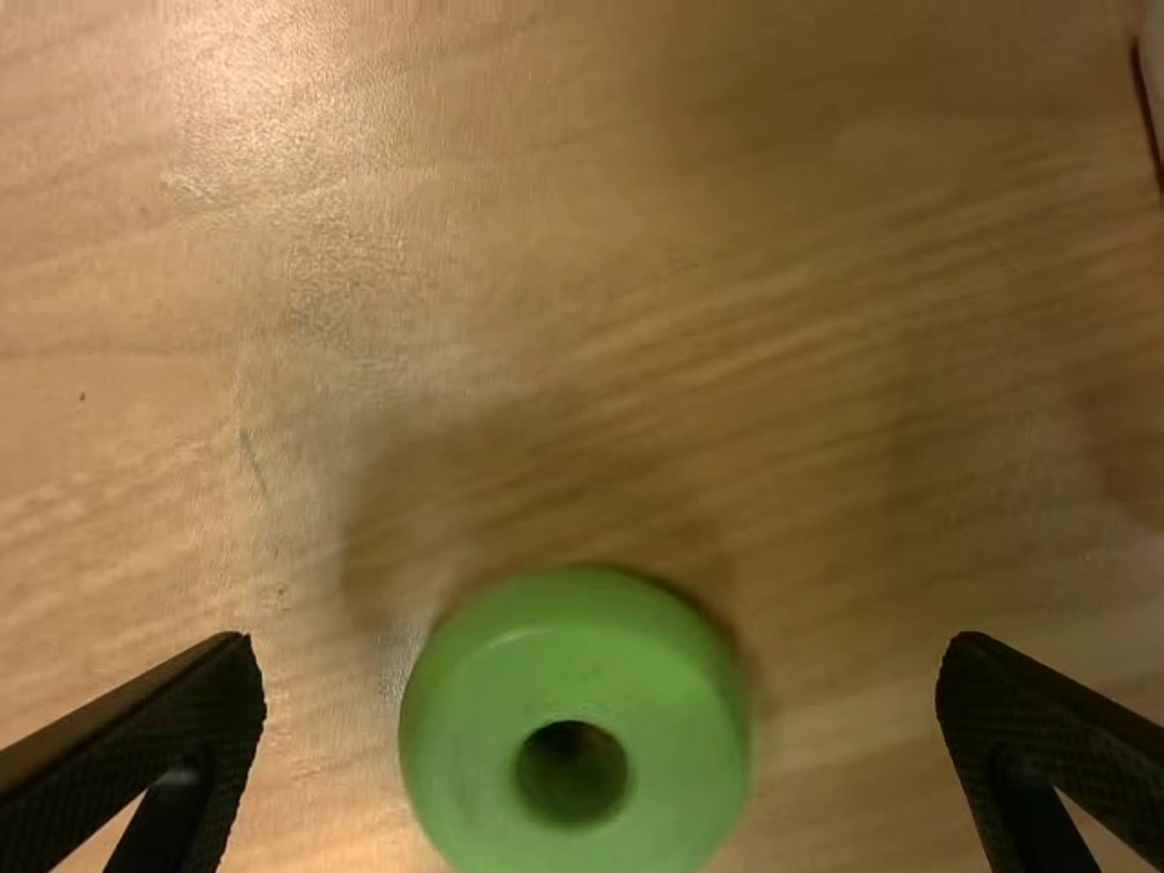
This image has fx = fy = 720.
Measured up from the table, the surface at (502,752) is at 19 mm.
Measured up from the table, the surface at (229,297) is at 0 mm.
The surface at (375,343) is 0 mm above the table.
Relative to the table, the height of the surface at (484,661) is 19 mm.
